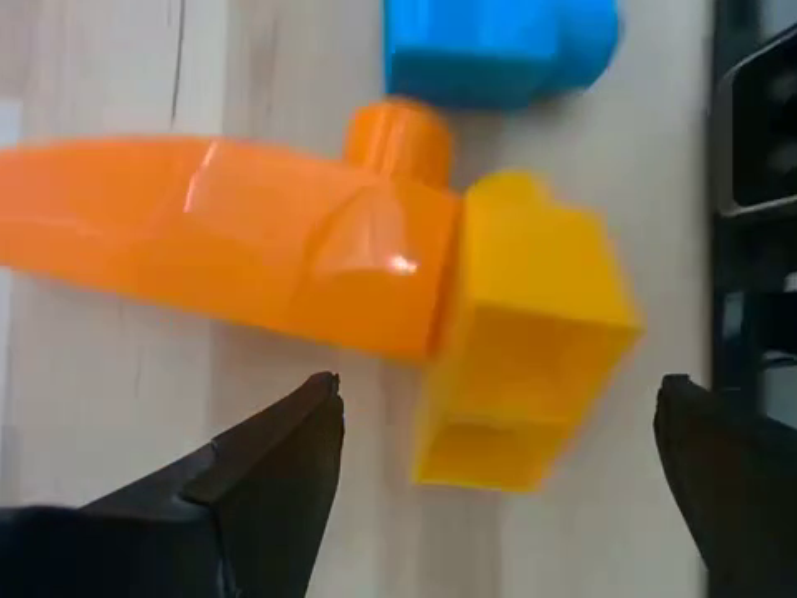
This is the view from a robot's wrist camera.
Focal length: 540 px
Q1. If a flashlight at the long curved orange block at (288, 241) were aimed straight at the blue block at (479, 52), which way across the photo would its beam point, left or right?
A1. right

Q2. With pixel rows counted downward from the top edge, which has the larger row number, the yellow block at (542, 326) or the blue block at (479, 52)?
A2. the yellow block

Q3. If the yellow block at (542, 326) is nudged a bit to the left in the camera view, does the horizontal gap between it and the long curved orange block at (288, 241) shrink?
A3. yes

